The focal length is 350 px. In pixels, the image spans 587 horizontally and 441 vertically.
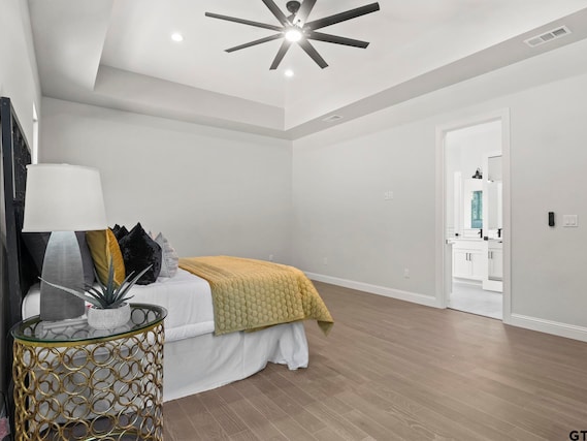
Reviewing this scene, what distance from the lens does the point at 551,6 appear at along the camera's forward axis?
2894 mm

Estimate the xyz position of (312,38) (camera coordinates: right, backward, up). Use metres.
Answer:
(0.17, -3.21, 1.66)

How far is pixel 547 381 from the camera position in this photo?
7.78ft

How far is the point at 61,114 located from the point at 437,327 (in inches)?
211

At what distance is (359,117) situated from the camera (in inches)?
216

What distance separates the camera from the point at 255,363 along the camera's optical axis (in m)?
2.52

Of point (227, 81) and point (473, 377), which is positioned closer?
point (473, 377)

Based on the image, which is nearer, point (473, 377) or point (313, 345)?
point (473, 377)

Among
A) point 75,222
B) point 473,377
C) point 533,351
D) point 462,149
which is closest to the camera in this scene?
point 75,222

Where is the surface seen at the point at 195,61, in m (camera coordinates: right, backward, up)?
(-1.24, -4.46, 2.01)

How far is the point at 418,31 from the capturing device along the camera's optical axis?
375 cm

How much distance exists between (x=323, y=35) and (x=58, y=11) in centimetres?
213

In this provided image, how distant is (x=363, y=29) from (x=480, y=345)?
329cm

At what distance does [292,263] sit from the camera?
6937mm

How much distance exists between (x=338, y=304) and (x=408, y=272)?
3.45ft

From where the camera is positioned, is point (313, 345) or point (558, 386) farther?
point (313, 345)

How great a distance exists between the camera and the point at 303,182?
6699 mm

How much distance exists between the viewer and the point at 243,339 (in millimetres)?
2459

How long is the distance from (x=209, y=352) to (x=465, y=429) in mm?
1547

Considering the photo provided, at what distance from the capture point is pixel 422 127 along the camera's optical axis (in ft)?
15.3

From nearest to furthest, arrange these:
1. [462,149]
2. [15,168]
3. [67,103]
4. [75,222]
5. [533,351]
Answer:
1. [75,222]
2. [15,168]
3. [533,351]
4. [67,103]
5. [462,149]

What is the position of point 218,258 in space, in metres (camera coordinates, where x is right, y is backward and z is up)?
(-0.77, -3.62, -0.39)

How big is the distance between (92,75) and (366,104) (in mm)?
3431
